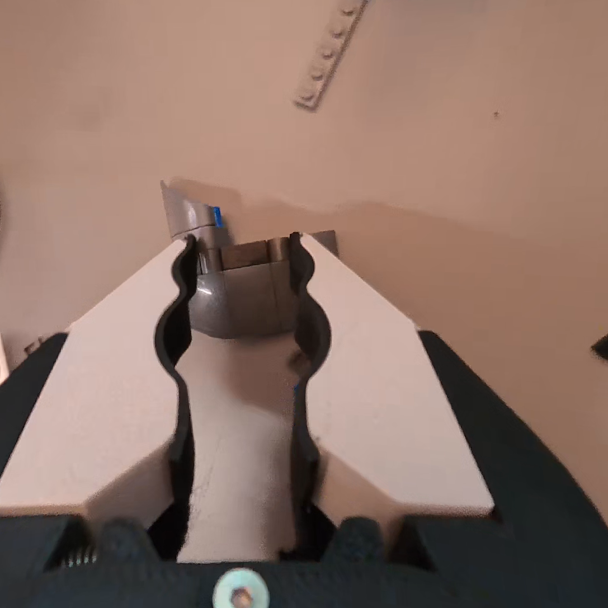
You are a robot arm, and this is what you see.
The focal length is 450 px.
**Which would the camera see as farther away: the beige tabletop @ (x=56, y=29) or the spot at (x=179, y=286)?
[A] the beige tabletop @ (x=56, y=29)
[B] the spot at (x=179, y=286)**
A

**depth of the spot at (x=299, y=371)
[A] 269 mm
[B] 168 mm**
B

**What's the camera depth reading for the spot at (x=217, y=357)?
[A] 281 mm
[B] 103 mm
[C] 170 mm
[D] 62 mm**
C

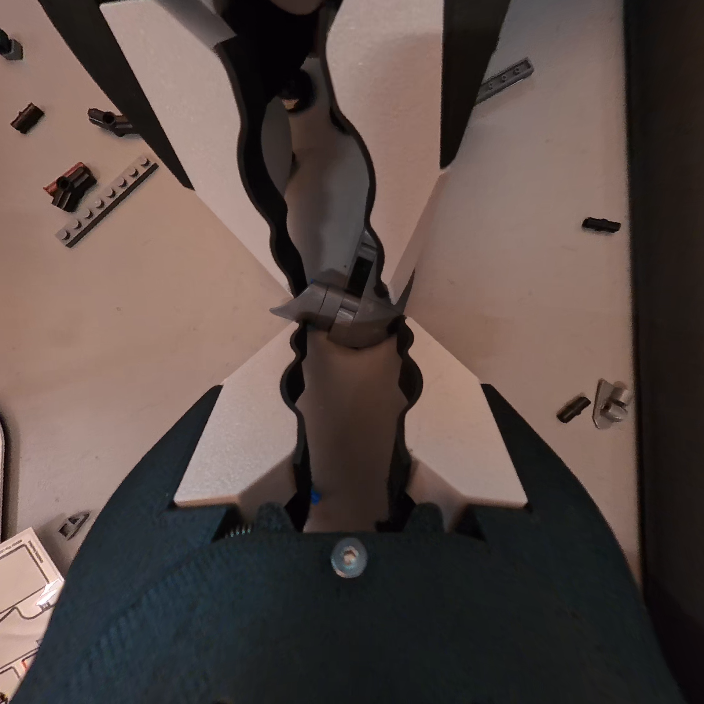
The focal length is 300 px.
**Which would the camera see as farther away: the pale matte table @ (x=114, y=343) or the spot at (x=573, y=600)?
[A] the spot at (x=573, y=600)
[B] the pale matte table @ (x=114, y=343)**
B

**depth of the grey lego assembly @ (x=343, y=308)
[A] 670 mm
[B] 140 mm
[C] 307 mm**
B

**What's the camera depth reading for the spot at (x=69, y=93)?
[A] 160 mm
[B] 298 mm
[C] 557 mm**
A

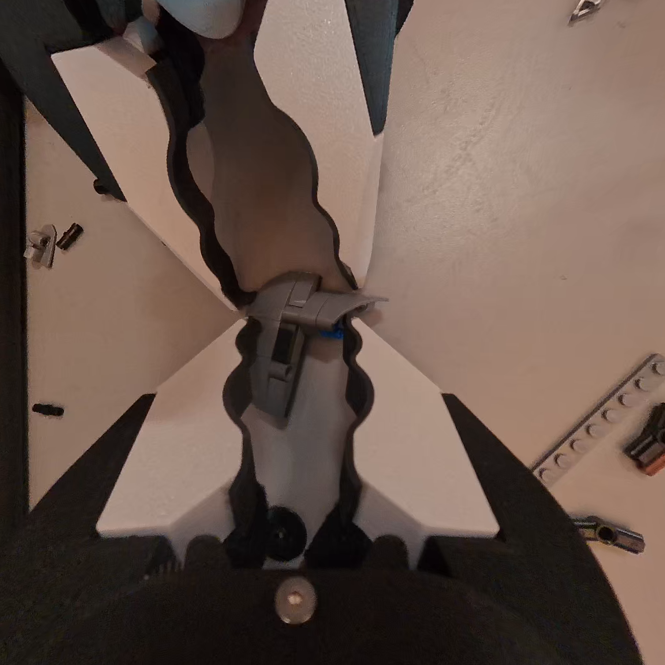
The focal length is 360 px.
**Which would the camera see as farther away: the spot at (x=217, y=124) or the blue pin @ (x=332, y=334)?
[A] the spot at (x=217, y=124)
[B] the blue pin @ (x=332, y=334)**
A

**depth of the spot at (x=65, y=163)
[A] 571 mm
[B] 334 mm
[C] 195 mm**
C

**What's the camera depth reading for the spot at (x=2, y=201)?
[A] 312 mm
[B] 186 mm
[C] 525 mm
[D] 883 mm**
B

